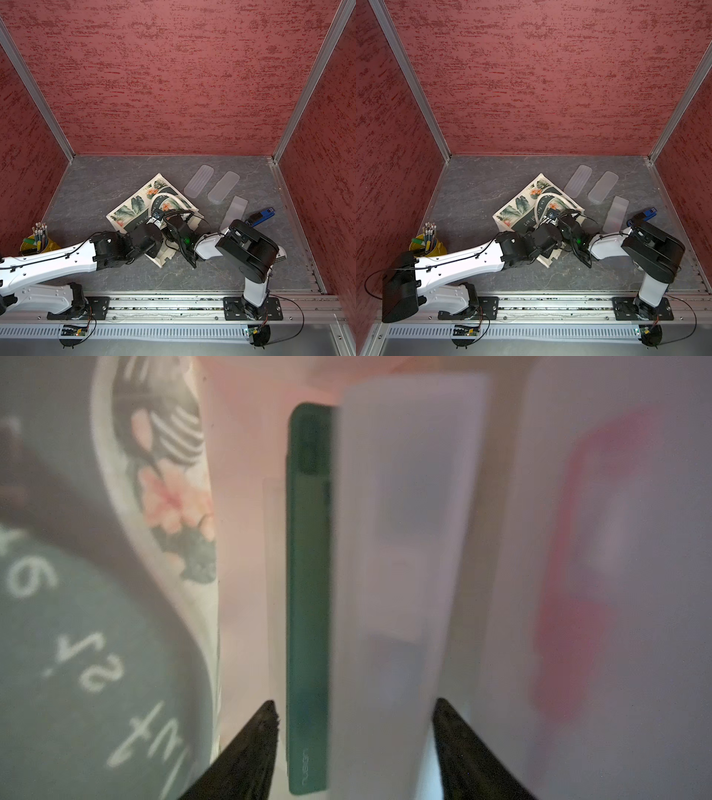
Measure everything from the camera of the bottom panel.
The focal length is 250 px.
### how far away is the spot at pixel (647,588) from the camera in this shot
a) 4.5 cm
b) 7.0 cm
b

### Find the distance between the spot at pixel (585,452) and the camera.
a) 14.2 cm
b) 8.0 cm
b

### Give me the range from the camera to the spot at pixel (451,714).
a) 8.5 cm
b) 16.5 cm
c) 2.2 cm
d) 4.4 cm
a

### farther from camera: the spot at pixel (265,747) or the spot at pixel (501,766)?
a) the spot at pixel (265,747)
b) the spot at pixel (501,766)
a

